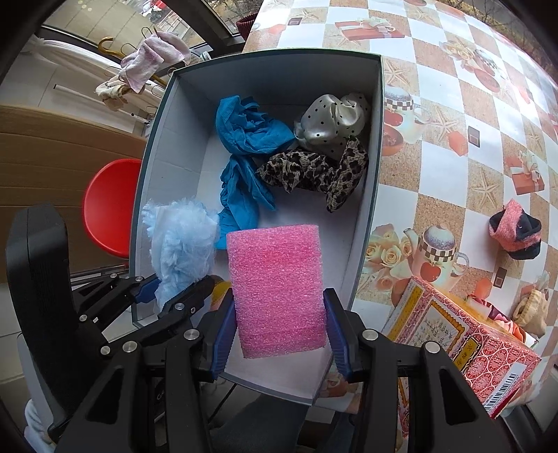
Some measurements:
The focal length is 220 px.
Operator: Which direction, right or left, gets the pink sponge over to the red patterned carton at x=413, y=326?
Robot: Right.
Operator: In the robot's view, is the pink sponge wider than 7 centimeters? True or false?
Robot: False.
